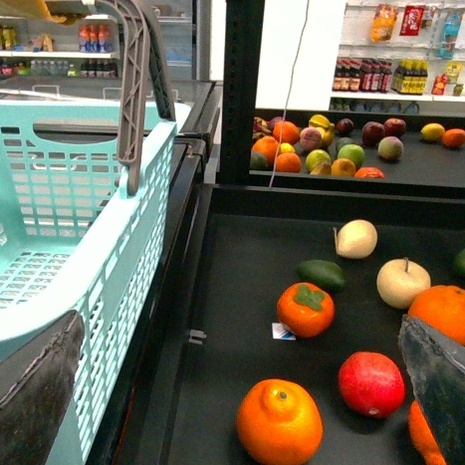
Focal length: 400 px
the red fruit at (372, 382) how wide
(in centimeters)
8.0 centimeters

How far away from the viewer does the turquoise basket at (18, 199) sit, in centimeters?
51.8 centimeters

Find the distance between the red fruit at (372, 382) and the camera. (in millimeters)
488 millimeters

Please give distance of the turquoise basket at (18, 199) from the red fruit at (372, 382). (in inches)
20.0 inches

